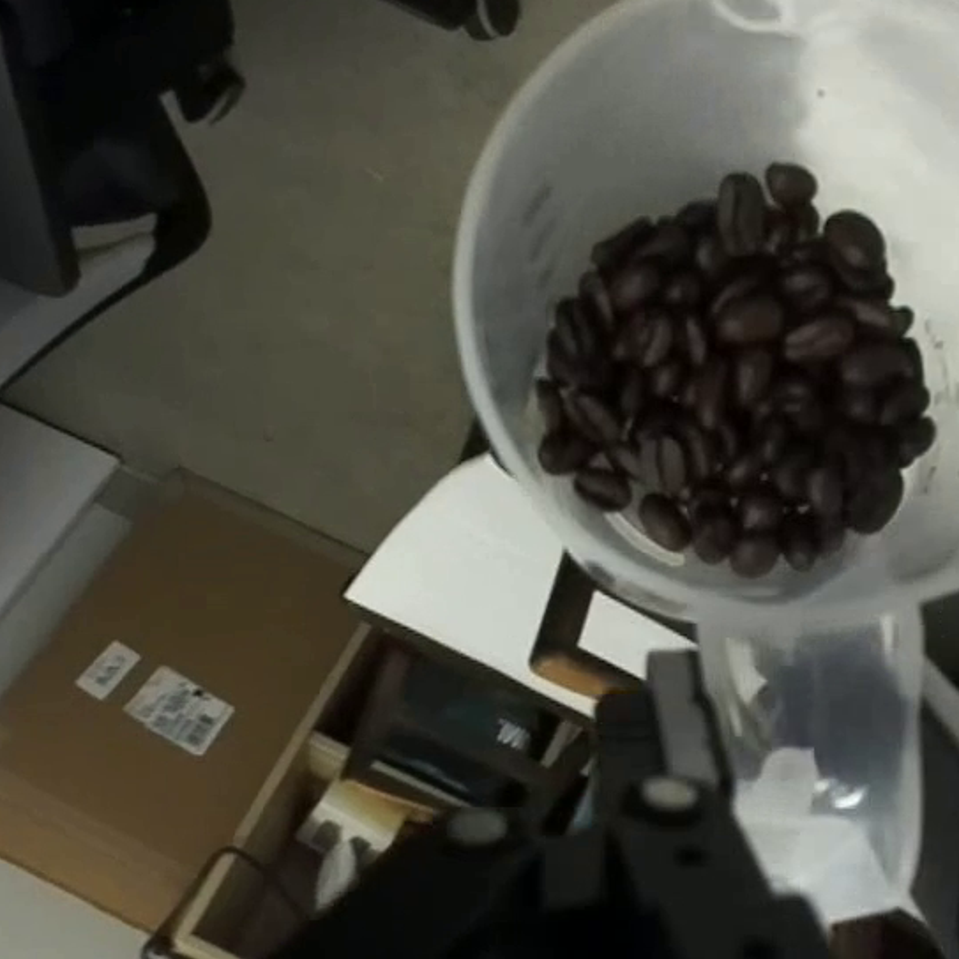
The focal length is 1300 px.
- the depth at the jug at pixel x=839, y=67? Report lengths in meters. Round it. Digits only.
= 0.17
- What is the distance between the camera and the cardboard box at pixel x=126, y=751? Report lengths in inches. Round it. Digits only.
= 95
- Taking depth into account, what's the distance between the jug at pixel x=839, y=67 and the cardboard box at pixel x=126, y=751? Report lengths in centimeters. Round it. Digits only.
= 242
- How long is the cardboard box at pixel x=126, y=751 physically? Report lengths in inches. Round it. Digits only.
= 33
